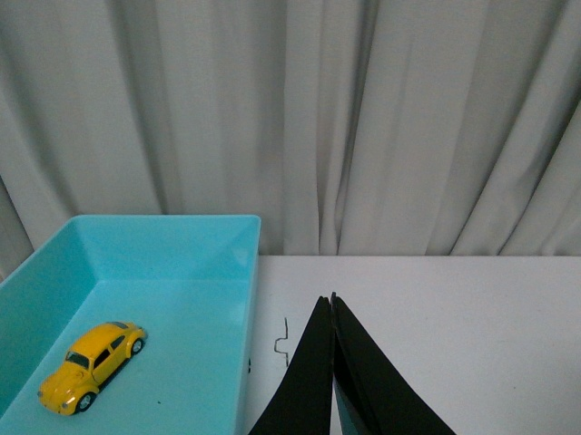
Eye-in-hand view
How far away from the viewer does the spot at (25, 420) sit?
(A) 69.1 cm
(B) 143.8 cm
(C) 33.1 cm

C

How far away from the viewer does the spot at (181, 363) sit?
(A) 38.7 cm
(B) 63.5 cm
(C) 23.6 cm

A

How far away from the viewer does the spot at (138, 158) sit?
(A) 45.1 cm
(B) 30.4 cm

A

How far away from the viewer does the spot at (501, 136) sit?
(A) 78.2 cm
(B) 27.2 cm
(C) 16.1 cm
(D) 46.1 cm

D

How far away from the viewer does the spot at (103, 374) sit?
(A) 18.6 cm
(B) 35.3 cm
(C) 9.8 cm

B

